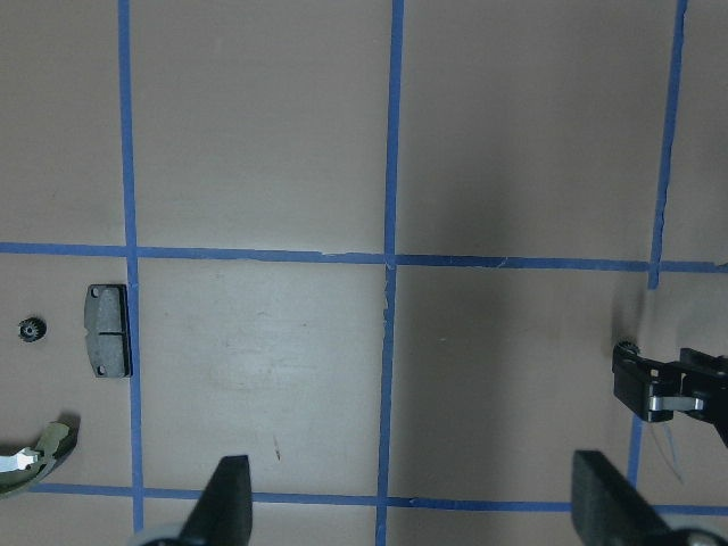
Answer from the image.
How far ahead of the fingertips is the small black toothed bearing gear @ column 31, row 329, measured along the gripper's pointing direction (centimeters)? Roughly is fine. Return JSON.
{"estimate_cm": 30}
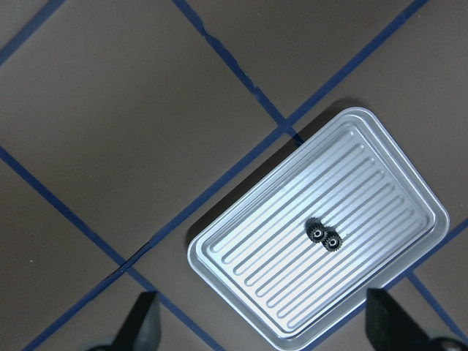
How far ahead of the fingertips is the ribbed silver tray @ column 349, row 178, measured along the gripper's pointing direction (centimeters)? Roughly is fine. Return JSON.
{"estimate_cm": 23}
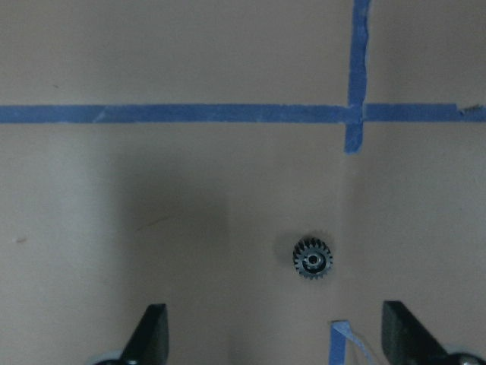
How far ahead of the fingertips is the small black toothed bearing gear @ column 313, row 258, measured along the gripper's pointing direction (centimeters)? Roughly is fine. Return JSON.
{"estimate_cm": 4}
